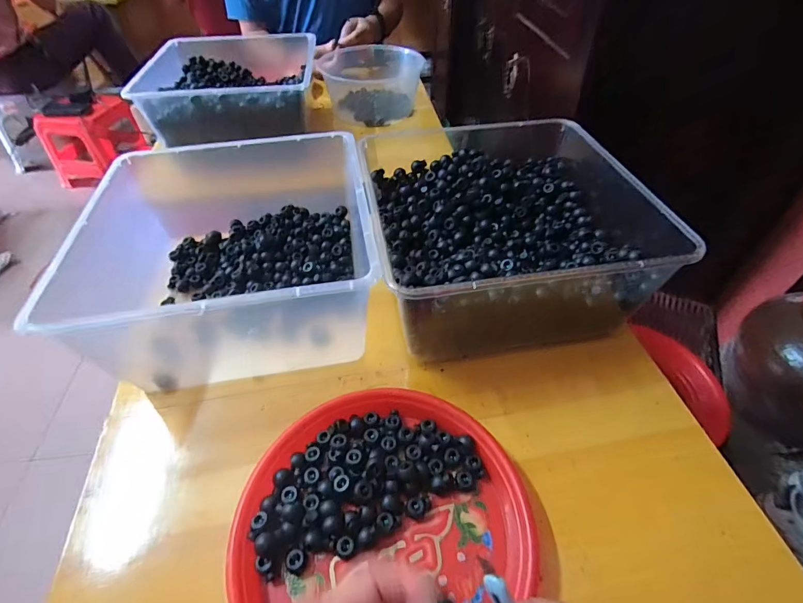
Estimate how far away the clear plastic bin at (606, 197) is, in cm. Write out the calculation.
Edges: (377, 247), (706, 247)
Real span: about 40.7 cm
Span in pixels = 706 - 377 = 329 px
Focal length: about 400 px
Distance = focal length * real span / span in pixels = 400 * 40.7 / 329 = 49.5 cm
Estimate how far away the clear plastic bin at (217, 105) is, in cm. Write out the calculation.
Edges: (121, 91), (309, 85)
Real span: about 37.2 cm
Span in pixels = sqrt((309 - 121)^2 + (91 - 85)^2) = 188 px
Distance = focal length * real span / span in pixels = 400 * 37.2 / 188 = 79.1 cm
